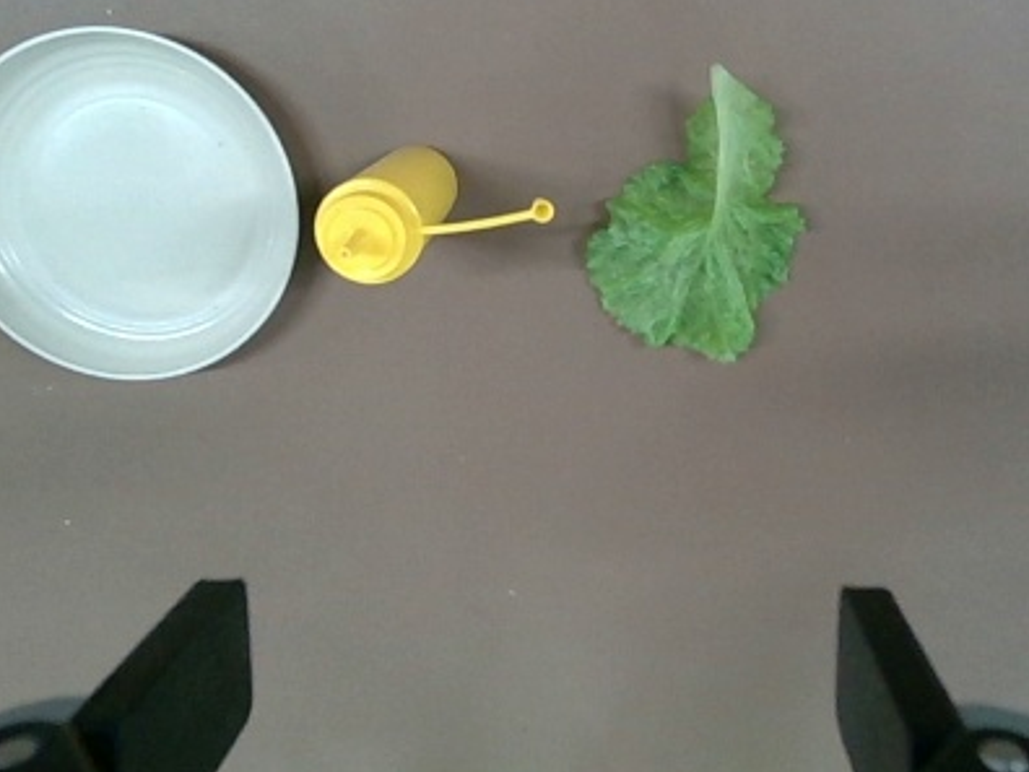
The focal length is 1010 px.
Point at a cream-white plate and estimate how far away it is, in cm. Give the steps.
Position in the image: (113, 185)
Endpoints: (115, 29), (115, 378)
Apparent size = 378 - 29 = 349 px
Actual size: about 19.8 cm
Depth = focal length * actual size / apparent size = 1010 * 19.8 / 349 = 57.3 cm
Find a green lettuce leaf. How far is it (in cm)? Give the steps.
Position in the image: (692, 250)
Endpoints: (634, 334), (781, 143)
Apparent size = sqrt((781 - 634)^2 + (334 - 143)^2) = 241 px
Actual size: about 14.0 cm
Depth = focal length * actual size / apparent size = 1010 * 14.0 / 241 = 58.7 cm
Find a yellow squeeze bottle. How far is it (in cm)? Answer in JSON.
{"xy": [380, 219], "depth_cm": 42.8}
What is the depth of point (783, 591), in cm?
64.7
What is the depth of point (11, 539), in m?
0.617
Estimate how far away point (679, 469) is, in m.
0.626
